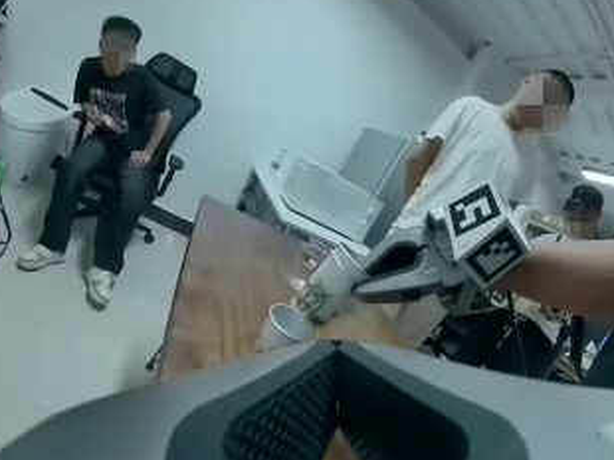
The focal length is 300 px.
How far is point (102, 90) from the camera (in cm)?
127.1
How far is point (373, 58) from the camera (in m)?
2.380
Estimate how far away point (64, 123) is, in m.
1.455
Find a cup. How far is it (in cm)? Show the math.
Location: (327, 294)
Opposite edges: (313, 273), (351, 305)
Size in the image = sqrt((351 - 313)**2 + (305 - 273)**2) = 50 px
Real size ~ 5.9 cm
Distance = focal length * real size / size in the image = 300 * 5.9 / 50 = 35.4 cm
